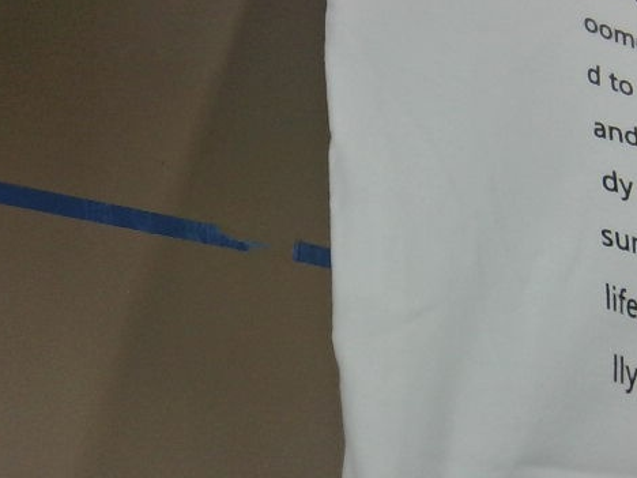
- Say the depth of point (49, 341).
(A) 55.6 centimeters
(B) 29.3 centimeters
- (B) 29.3 centimeters
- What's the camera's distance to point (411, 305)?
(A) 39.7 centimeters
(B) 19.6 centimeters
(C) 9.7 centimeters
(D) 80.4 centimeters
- (B) 19.6 centimeters
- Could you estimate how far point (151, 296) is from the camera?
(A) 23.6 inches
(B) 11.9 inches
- (B) 11.9 inches
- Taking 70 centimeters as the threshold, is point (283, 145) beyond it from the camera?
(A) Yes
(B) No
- (B) No
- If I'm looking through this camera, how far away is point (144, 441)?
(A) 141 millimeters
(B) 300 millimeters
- (B) 300 millimeters
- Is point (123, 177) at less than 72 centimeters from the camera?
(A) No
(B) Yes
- (B) Yes
